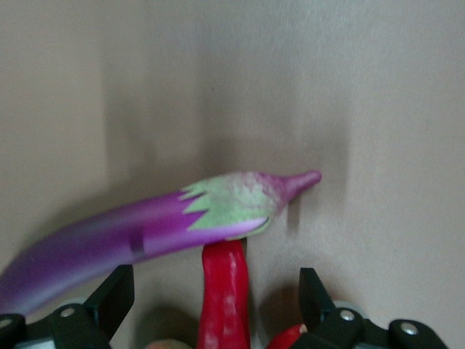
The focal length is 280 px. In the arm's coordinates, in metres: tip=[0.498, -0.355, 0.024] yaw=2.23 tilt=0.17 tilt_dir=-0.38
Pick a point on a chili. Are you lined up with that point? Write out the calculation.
Chili: pixel (225, 305)
Going straight down, the gripper lands at: (217, 284)
Error right in the image ≈ 0.006 m
Error up in the image ≈ -0.007 m
Image right, in the arm's axes = (cos(yaw), sin(yaw)) = (cos(2.23), sin(2.23)) = (-0.612, 0.790)
Image up, in the arm's axes = (-sin(yaw), cos(yaw)) = (-0.790, -0.612)
Move = error right × image right + error up × image up = 0.006 × (-0.612, 0.790) + (-0.007) × (-0.790, -0.612) = (0.002, 0.009) m
Target = tip + move = (0.498, -0.355) + (0.002, 0.009) = (0.500, -0.346) m
Length of the move = √(0.002² + 0.009²) = 0.009 m
Lined up (within 0.02 m)? 0.009 < 0.02, so yes
